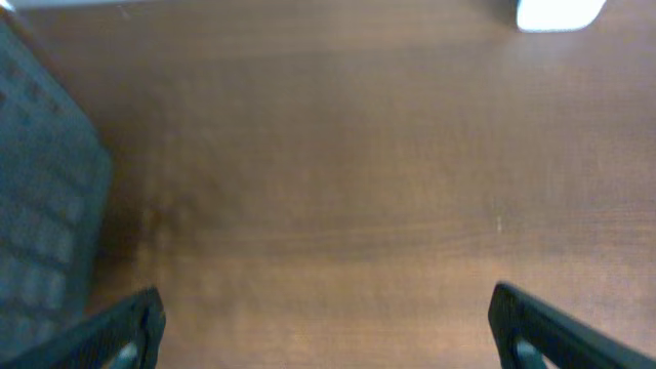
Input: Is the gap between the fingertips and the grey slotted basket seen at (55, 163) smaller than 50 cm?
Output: Yes.
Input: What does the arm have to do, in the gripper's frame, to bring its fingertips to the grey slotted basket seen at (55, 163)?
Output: Left 23.1 cm, down 3.4 cm, forward 18.7 cm.
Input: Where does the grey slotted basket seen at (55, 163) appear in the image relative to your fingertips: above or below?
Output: Above.
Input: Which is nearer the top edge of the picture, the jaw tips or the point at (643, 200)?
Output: The point at (643, 200).
